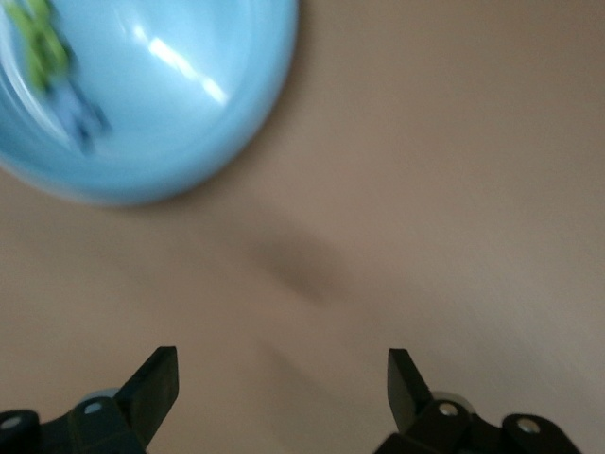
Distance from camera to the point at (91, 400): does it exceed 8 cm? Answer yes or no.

Yes

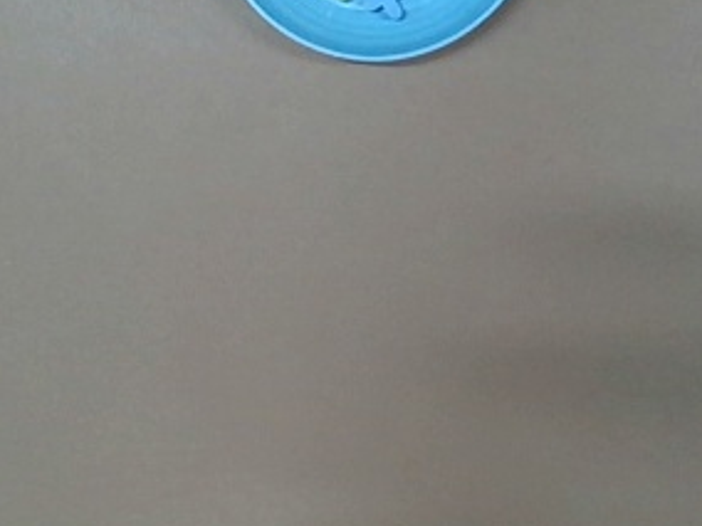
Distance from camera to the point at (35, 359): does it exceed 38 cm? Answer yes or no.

Yes

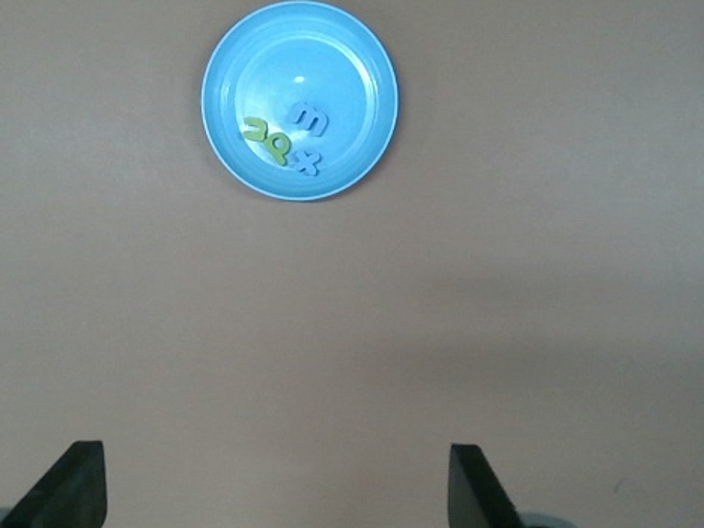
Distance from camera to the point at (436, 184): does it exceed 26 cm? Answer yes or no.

Yes

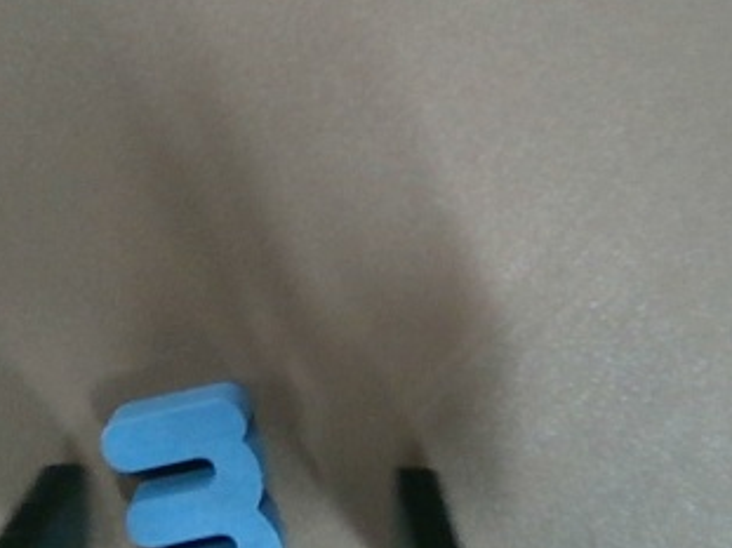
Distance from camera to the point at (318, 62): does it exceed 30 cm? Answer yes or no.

No

